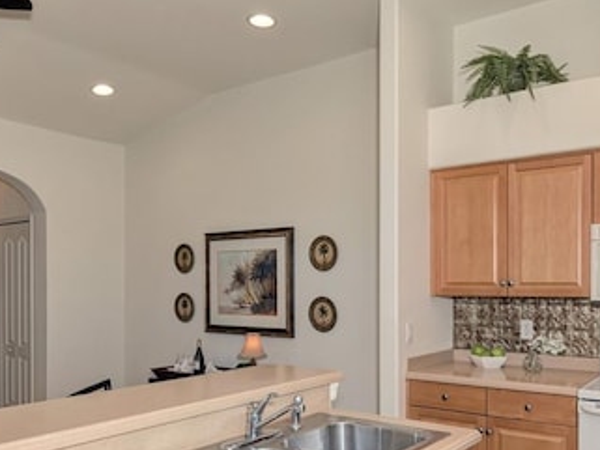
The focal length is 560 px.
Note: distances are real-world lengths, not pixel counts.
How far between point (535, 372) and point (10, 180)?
15.5 ft

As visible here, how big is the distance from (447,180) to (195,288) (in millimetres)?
2741

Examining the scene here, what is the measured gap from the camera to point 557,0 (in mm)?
3510

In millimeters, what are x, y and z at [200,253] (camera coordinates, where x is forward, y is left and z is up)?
(5245, 878, -275)

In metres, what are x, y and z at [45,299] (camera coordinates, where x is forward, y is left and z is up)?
(5.41, 2.31, -0.71)

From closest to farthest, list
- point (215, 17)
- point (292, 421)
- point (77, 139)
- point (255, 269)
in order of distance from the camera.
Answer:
point (292, 421) < point (215, 17) < point (255, 269) < point (77, 139)

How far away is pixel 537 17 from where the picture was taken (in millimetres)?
3597

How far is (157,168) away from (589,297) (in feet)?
13.7

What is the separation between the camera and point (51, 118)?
17.6ft

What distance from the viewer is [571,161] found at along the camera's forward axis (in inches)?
119

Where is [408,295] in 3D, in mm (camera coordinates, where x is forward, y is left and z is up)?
(3232, -644, -422)

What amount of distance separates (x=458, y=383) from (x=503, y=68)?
1.81 meters

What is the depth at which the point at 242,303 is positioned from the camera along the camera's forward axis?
481cm

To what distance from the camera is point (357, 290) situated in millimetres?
4035

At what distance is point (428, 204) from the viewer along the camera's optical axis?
3.50 m

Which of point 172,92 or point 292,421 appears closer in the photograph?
point 292,421

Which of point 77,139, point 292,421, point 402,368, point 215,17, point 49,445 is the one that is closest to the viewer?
point 49,445

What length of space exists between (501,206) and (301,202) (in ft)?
5.62

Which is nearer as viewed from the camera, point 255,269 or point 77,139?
point 255,269

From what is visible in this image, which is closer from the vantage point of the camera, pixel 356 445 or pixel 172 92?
pixel 356 445

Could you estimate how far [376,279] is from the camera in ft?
13.0

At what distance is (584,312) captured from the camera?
3160 millimetres

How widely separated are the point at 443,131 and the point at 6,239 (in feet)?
15.5
